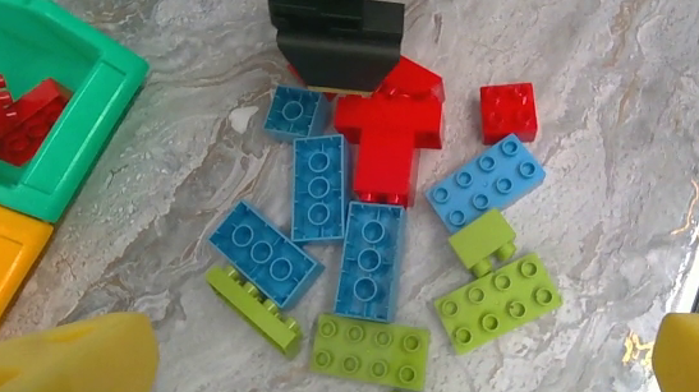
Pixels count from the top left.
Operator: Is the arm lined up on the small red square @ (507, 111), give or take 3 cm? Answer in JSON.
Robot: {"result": false}
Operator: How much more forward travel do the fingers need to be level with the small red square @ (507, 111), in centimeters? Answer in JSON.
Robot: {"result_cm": 21.2}
